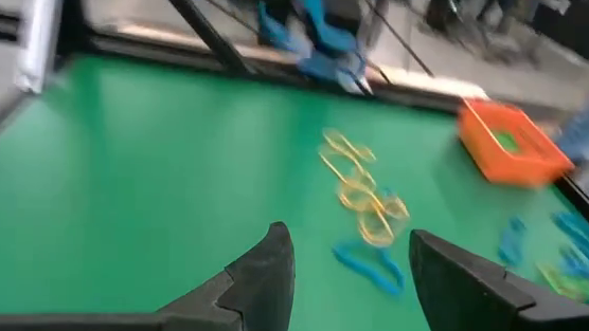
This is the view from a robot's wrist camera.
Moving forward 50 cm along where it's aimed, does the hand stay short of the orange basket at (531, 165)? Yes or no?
no
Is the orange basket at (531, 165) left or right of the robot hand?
Easy: right.
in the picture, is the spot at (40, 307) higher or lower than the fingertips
The spot at (40, 307) is lower in the picture.
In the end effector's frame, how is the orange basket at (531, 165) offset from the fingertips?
Shift 26.4 cm right, 8.5 cm down and 34.4 cm forward.
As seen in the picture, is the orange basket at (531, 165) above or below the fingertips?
In the picture, the orange basket at (531, 165) is above the fingertips.
